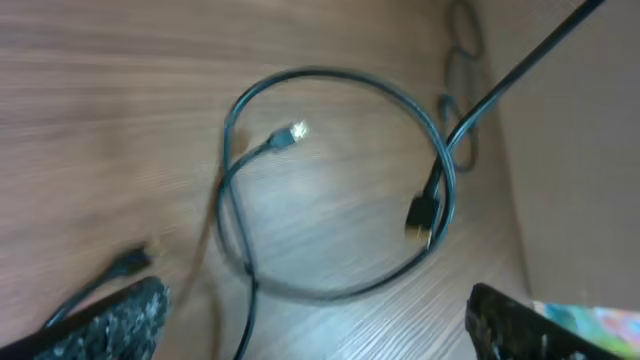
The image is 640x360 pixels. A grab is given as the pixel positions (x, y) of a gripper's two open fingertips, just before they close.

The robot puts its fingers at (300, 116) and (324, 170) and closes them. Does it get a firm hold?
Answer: No

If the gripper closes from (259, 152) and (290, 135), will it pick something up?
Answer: No

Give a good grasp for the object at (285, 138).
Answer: [[274, 119], [291, 157]]

